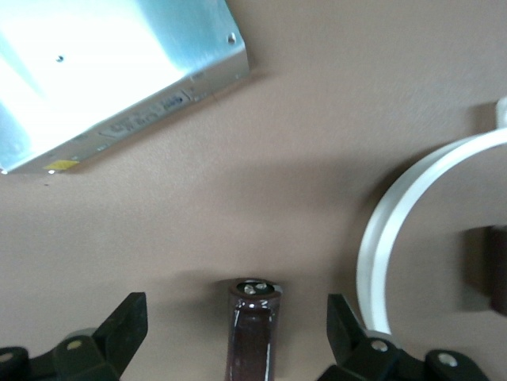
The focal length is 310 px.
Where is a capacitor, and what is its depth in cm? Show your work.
Location: (253, 327)
Edges: (229, 329), (275, 331)
Apparent size = √((275 - 229)² + (331 - 329)²) = 46 px
Physical size ≈ 2.4 cm
Depth = focal length × physical size / apparent size = 310 × 2.4 / 46 = 16.2 cm
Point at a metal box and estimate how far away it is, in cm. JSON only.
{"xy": [103, 72], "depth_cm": 14.0}
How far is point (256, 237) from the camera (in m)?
0.182
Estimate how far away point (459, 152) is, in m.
0.150
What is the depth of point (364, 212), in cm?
17.9
